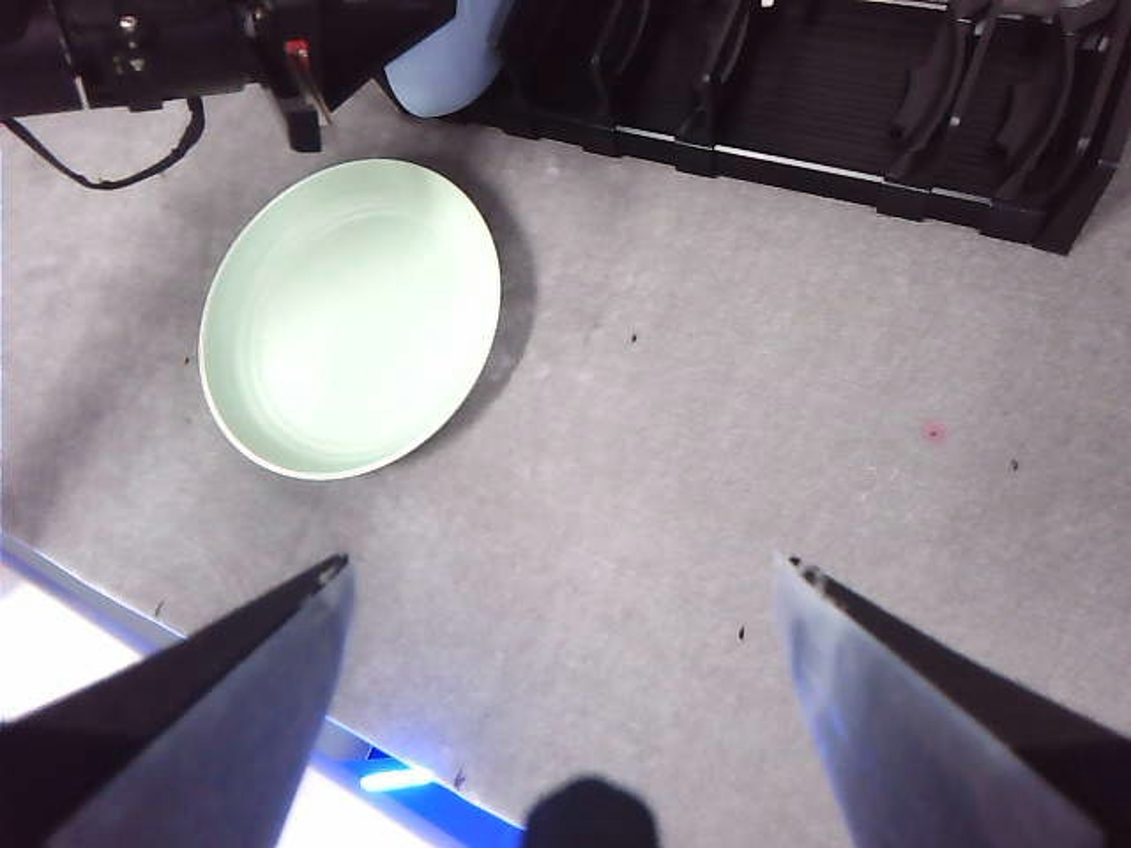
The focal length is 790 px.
Operator: how wide would u say the green plate near (x=350, y=310) is
Measure in millimeters.
Robot: 198 mm
Operator: Give me the range from the camera to the green plate near (x=350, y=310). Measure in millimeters.
Robot: 496 mm
